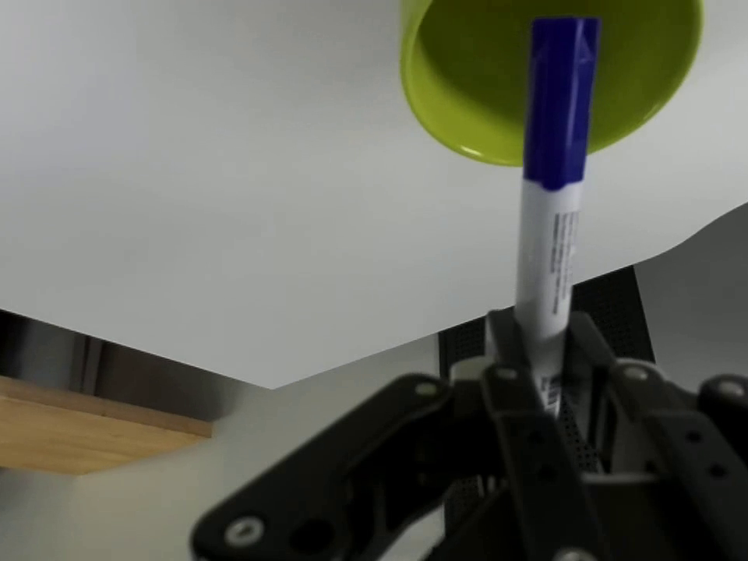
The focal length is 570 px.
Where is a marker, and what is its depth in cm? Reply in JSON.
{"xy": [565, 36], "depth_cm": 11.9}
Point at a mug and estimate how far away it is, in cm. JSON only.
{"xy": [464, 36], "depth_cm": 21.6}
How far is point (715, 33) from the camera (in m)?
0.273
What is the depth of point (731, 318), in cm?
71.6
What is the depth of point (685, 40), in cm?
17.2
